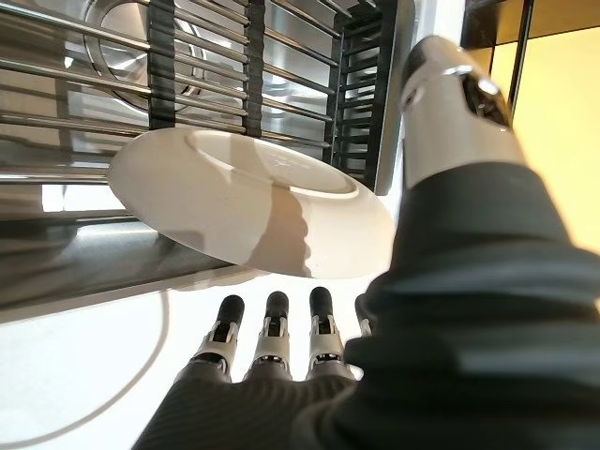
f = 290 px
Tell me the distance between the camera and the point at 149,106.
=> About 213 mm.
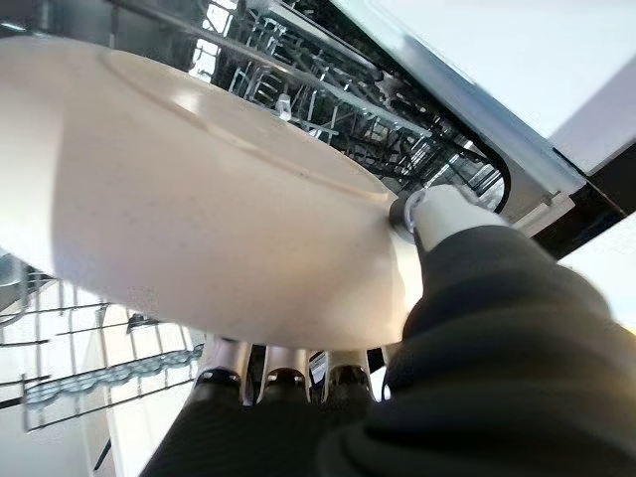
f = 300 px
Tell me the distance between the camera and the plate at 188,188.
=> About 74 mm.
